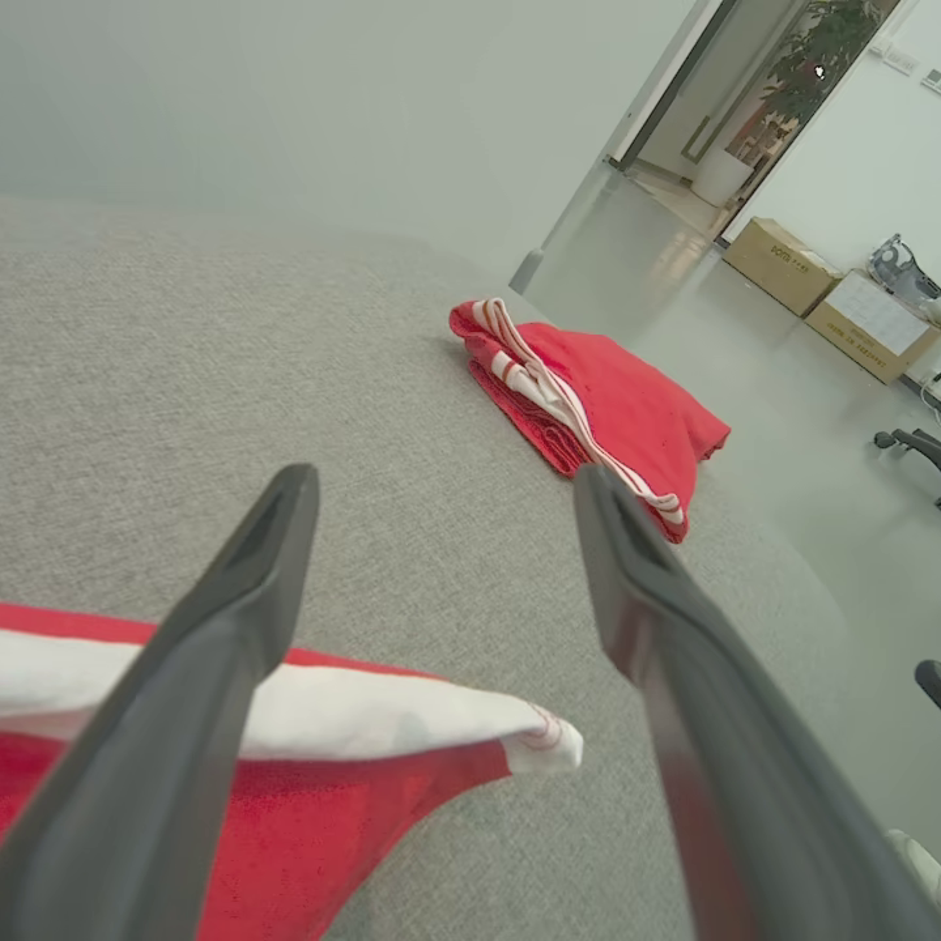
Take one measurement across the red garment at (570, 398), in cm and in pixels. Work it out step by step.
Physical span ≈ 16.1 cm
Opposite edges: (450, 324), (695, 474)
Span in pixels = √((695 - 450)² + (474 - 324)²) = 287 px
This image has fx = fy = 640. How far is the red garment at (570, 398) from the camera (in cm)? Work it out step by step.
Depth = focal length · physical span / span in pixels = 640 · 16.1 / 287 = 35.9 cm
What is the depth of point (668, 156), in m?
3.967
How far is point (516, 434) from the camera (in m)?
0.342
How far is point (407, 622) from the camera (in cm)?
22.3
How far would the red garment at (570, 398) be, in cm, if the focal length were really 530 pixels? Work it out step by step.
Depth = focal length · physical span / span in pixels = 530 · 16.1 / 287 = 29.7 cm
